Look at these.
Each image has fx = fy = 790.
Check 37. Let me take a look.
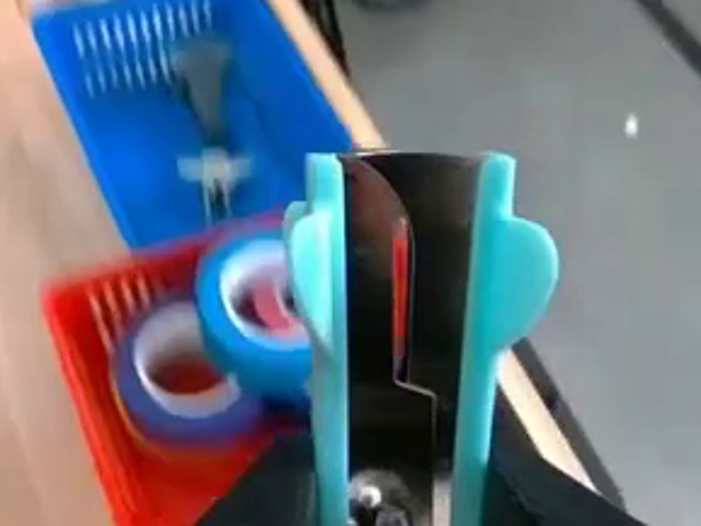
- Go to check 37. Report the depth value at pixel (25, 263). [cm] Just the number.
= 38.0
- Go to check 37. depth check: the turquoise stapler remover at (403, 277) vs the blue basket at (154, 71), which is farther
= blue basket
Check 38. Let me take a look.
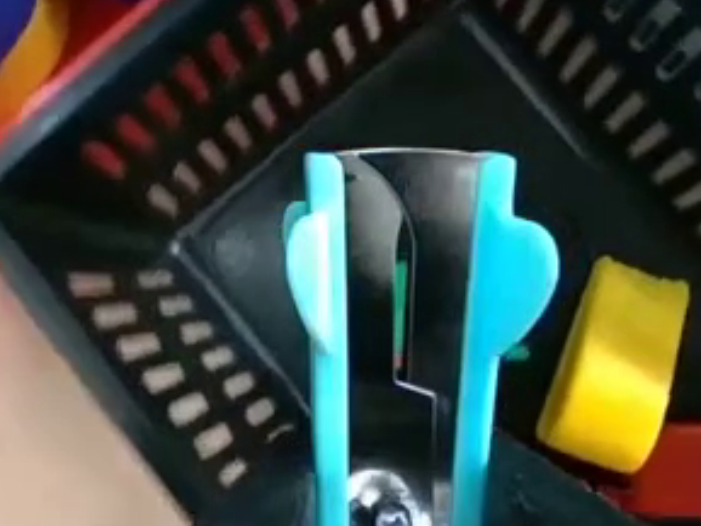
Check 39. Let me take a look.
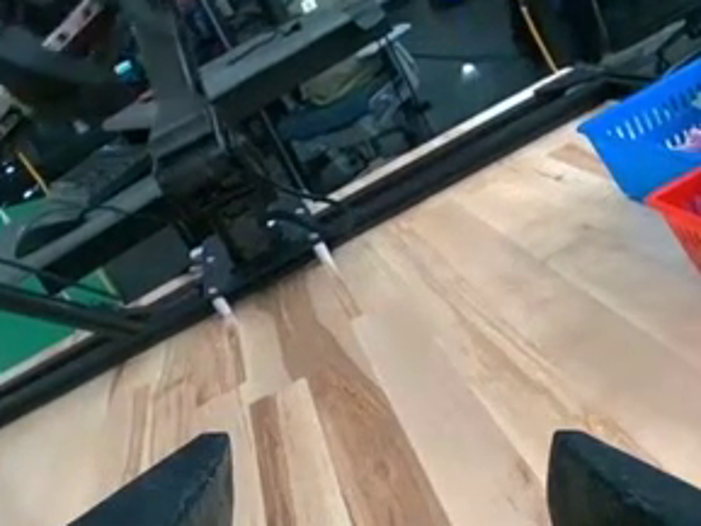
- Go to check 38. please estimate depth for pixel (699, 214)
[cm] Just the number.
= 15.4
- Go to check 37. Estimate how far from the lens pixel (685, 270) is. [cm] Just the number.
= 152.8
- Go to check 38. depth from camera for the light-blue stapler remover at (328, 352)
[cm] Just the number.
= 8.7
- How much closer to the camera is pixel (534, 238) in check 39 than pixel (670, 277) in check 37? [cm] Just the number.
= 94.5
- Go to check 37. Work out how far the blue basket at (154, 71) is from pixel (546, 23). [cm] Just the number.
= 159.8
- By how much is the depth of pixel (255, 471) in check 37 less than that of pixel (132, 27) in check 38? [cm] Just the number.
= 3.6
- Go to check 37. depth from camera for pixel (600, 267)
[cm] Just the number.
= 150.5
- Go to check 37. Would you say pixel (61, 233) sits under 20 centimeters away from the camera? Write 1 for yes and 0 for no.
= 0
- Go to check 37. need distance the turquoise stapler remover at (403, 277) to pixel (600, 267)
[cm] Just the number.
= 149.0
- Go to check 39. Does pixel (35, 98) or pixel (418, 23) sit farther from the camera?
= pixel (418, 23)
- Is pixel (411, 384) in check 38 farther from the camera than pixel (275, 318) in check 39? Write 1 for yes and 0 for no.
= 0
